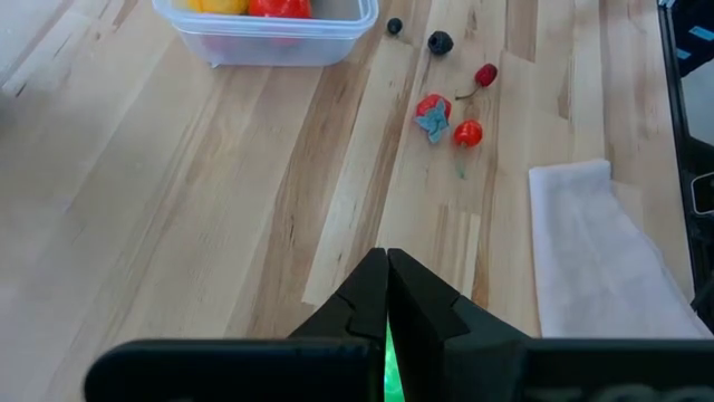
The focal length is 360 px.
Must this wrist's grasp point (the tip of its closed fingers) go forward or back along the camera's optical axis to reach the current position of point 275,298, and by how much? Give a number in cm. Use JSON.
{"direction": "forward", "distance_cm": 15.4}

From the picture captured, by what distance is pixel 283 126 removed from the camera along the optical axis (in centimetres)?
31.2

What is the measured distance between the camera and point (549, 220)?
0.339m

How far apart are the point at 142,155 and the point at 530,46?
0.420 m

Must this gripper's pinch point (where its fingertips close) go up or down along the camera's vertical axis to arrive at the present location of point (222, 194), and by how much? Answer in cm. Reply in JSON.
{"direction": "up", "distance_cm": 2.6}

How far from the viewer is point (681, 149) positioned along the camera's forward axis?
413 millimetres

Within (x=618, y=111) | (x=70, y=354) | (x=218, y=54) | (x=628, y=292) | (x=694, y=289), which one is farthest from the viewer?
(x=618, y=111)

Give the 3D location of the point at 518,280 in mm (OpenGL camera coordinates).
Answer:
(137, -66, -312)

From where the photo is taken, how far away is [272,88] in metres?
0.322

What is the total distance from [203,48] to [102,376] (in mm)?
310

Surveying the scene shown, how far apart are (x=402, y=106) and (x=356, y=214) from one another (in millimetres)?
121

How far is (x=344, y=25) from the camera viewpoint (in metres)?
0.278

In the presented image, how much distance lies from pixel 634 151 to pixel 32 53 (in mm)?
579

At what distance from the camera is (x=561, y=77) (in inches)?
16.22

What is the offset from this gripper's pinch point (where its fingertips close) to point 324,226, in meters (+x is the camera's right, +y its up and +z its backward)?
(-0.039, 0.002, -0.180)

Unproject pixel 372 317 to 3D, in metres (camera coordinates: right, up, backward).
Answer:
(0.002, -0.020, -0.064)

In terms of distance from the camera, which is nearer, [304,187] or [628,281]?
[304,187]

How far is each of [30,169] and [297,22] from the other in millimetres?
219

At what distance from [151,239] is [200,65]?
0.517ft

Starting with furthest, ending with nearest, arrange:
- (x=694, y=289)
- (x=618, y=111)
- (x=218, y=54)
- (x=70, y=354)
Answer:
(x=618, y=111) > (x=694, y=289) > (x=218, y=54) > (x=70, y=354)

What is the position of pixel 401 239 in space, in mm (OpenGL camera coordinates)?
(34, -29, -300)

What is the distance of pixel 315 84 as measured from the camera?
0.334 meters

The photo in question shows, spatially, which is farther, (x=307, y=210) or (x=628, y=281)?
(x=628, y=281)

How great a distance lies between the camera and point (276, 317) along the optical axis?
25.9 cm

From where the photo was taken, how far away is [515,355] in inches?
1.50

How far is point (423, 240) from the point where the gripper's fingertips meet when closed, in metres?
0.200

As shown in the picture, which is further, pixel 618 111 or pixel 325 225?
pixel 618 111
